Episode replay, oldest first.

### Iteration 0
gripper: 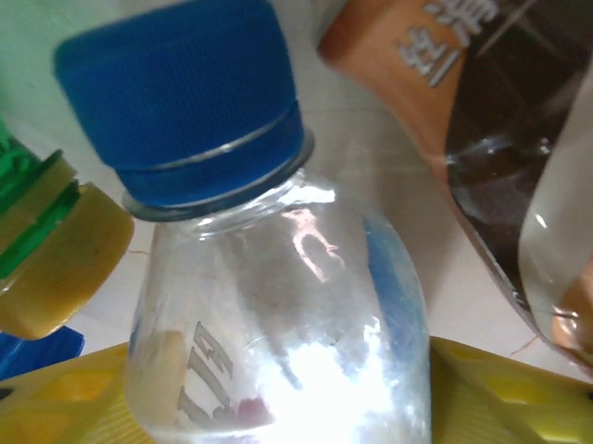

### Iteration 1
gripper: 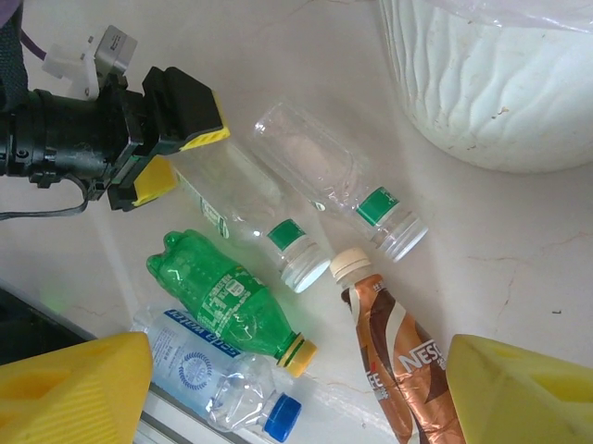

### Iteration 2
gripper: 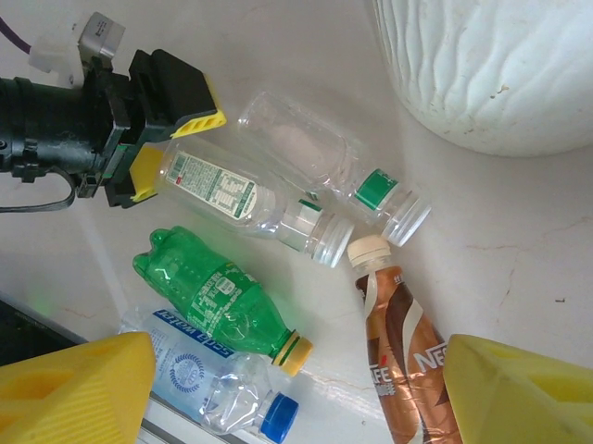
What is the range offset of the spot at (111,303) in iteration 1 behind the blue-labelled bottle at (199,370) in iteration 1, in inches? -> It's 3.8 in farther away.
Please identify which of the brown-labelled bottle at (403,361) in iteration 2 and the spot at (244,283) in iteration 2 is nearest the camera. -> The brown-labelled bottle at (403,361) in iteration 2 is closer to the camera.
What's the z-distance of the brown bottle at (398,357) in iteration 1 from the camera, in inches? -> About 10.0 in.
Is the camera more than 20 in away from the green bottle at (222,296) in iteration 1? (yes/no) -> no
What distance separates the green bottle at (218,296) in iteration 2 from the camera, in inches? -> 10.8 in, roughly.
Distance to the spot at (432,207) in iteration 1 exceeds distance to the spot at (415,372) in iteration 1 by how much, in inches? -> By about 2.3 in.
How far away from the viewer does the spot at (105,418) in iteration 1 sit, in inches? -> Around 2.9 in.
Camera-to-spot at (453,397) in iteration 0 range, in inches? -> It's roughly 2.8 in from the lens.
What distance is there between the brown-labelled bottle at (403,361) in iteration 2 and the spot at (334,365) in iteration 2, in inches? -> Looks like 3.1 in.
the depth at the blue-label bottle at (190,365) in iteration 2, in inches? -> I'd estimate 11.0 in.
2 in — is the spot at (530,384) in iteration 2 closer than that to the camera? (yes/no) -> no
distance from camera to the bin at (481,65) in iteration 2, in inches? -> Maybe 6.3 in.
